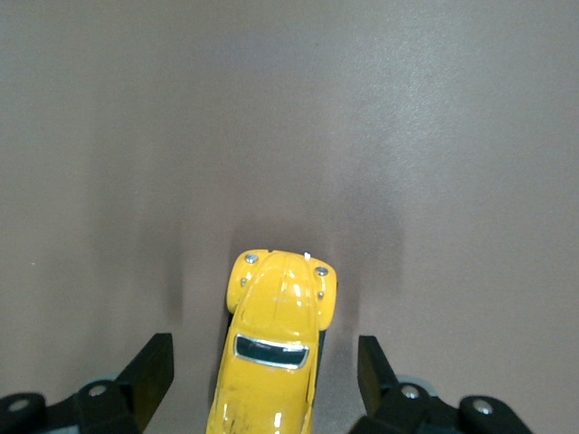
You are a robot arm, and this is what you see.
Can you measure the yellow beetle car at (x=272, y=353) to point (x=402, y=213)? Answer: About 83 mm
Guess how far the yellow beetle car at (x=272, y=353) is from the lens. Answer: About 131 mm
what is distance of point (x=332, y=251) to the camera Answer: About 160 mm
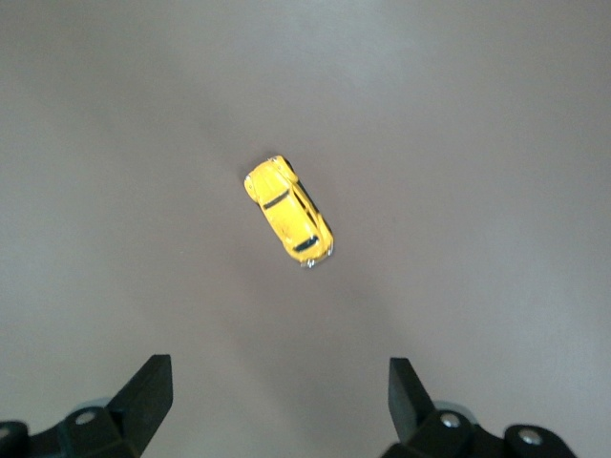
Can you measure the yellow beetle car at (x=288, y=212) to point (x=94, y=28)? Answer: About 256 mm
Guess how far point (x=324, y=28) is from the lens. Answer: About 327 mm
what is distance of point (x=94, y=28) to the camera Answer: About 347 mm
